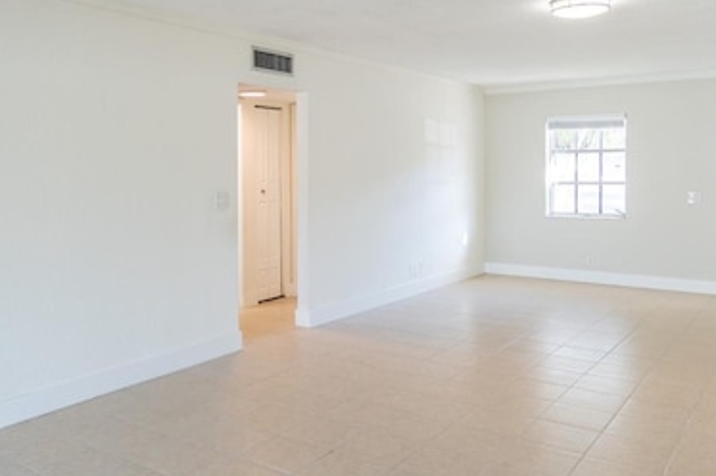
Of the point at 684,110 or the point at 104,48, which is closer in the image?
the point at 104,48

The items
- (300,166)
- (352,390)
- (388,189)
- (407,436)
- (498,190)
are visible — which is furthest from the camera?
(498,190)

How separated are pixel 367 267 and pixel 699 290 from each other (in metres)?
3.99

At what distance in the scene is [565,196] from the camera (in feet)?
31.1

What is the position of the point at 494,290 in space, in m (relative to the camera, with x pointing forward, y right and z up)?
(8.62, 1.56, -0.62)

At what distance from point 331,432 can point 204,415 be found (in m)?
0.77

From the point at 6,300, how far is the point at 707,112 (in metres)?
7.57

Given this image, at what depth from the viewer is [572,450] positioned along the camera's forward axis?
12.1 ft

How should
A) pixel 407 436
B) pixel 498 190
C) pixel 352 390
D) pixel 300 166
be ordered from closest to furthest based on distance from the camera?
1. pixel 407 436
2. pixel 352 390
3. pixel 300 166
4. pixel 498 190

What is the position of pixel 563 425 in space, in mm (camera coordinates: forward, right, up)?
(4070, 1118, -1033)

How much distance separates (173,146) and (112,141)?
542 millimetres

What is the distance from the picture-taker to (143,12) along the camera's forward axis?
4603mm

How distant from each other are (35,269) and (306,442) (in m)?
1.82

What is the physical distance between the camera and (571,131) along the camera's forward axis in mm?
9357

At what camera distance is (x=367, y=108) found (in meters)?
7.15

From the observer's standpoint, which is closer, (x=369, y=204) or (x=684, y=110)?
(x=369, y=204)

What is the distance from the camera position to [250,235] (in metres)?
7.73

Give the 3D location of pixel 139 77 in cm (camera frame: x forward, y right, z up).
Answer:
(463, -142, 103)

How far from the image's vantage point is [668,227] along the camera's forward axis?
8.77 metres

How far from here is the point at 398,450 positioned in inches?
144

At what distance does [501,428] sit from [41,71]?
3.23m

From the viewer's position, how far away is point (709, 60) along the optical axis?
7621 millimetres

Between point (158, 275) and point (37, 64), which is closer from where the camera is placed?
point (37, 64)
